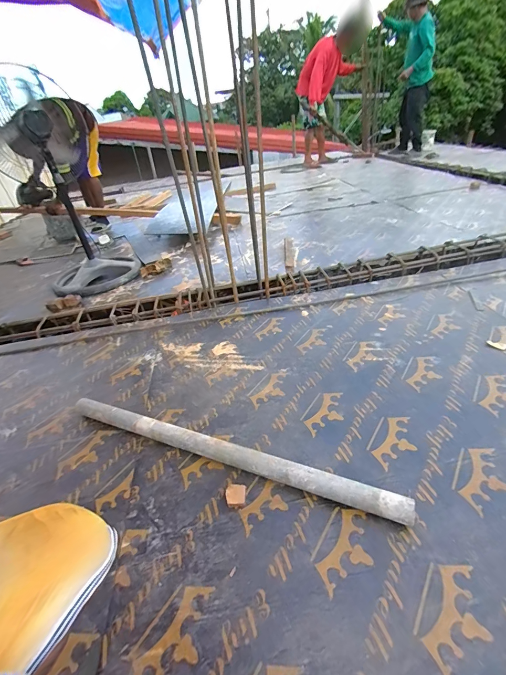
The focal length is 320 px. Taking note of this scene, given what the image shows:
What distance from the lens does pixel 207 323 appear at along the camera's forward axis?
1.271 m

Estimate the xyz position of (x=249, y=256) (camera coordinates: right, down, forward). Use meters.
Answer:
(-0.019, -0.452, 1.781)

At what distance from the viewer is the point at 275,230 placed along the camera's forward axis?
2.063 m

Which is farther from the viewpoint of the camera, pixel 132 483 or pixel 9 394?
pixel 9 394

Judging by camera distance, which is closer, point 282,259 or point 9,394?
point 9,394

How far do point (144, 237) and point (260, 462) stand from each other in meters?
1.919

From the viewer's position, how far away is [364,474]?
0.703m

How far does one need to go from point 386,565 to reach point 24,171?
280.8cm

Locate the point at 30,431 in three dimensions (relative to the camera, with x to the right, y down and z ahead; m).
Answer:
(-0.634, 0.269, 0.912)

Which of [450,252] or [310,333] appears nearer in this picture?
[310,333]

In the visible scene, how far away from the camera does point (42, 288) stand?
171.9 cm

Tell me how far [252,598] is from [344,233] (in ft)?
5.901

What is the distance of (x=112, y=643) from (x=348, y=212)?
2356 millimetres

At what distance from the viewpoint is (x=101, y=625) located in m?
0.547

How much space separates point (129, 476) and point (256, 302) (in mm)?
840

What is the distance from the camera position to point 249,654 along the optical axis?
1.638 feet

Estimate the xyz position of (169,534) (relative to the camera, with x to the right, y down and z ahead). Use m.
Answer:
(-0.171, 0.404, 0.657)

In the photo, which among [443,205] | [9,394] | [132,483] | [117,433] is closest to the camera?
[132,483]

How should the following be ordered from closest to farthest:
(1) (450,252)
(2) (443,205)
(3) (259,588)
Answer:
(3) (259,588)
(1) (450,252)
(2) (443,205)

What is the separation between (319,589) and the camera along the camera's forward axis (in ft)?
1.821

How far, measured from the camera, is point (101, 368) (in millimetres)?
1113

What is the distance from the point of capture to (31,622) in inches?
12.77

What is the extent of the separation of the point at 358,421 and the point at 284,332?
1.498ft
